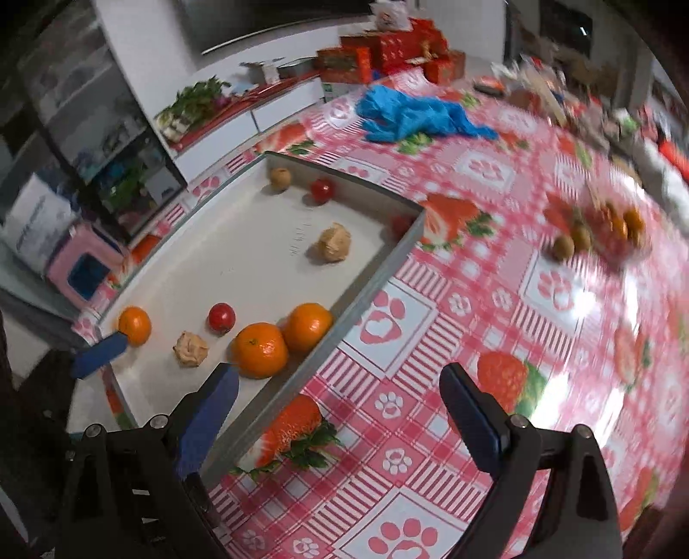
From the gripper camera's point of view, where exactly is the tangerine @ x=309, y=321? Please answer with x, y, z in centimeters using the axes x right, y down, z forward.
(-1.8, 1.8, 17.0)

